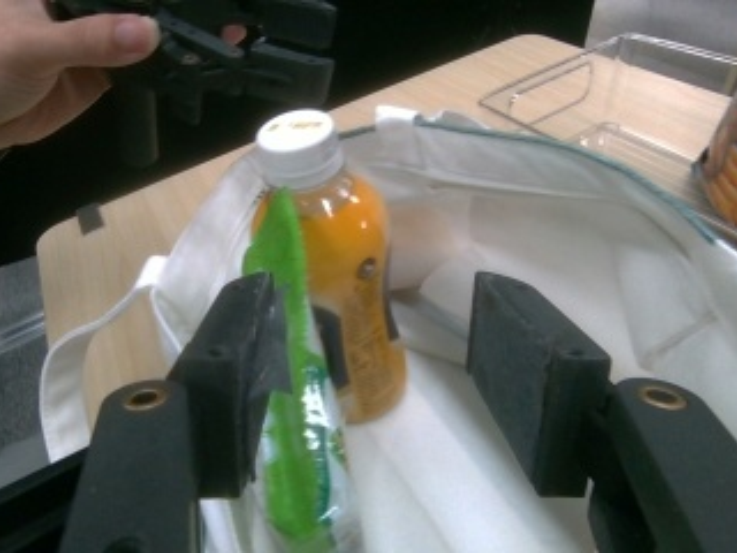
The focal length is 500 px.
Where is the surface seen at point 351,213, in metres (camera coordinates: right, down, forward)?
(-0.007, -0.025, 0.195)

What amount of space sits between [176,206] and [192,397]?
1.378ft

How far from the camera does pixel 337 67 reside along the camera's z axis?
4.532 feet

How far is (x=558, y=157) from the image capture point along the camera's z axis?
0.617ft

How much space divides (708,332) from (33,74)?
293mm

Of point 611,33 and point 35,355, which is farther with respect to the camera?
point 611,33

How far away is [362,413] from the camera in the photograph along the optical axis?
261mm

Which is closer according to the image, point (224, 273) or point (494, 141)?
point (494, 141)

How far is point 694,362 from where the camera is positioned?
0.178m

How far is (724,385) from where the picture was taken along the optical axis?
16.0 centimetres

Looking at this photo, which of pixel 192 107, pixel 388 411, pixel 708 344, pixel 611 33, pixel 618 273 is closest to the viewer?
pixel 708 344

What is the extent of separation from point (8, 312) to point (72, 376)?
4.325ft

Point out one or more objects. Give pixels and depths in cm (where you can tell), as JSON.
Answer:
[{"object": "bottle", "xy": [342, 252], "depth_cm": 19.5}, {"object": "green packet", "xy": [300, 450]}]

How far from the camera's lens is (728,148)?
0.299 metres

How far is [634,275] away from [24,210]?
1.407 m

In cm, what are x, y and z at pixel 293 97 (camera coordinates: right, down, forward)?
(-3.8, -8.9, 24.8)

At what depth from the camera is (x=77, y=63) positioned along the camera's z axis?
0.723 feet

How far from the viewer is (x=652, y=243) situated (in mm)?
190
